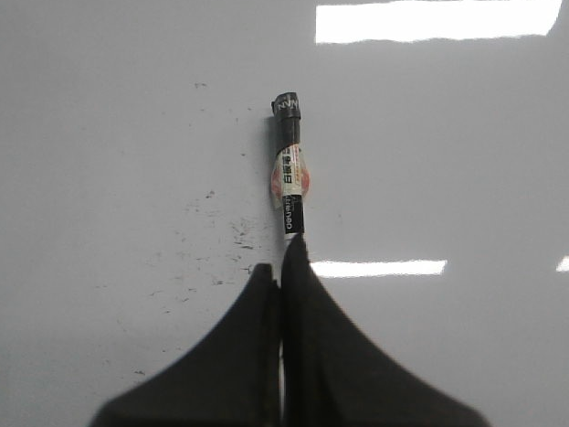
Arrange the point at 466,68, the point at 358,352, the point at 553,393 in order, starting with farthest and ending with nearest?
the point at 466,68 > the point at 553,393 > the point at 358,352

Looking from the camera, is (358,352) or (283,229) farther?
(283,229)

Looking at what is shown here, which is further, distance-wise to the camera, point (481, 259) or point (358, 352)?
point (481, 259)

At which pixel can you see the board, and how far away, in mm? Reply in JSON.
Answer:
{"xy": [102, 131], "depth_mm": 355}

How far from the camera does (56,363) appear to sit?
0.32 m

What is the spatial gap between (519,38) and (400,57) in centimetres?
10.5

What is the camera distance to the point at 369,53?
1.231ft

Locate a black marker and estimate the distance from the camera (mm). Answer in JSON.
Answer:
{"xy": [290, 167], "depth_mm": 329}

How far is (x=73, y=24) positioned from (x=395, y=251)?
12.71 inches

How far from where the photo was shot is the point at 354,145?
0.36 meters

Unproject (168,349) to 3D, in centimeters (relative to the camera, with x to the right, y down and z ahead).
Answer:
(-8.3, 9.7, 32.6)

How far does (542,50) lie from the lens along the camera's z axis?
379 millimetres

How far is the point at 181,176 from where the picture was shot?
1.149 feet

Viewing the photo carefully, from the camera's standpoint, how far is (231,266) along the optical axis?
13.34 inches

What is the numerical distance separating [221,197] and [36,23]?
0.710 ft

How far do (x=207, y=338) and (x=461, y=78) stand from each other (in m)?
0.36

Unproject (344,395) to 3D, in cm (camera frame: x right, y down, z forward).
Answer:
(0.8, 2.5, 6.4)

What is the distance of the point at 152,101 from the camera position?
1.185ft

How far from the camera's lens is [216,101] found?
0.36 meters
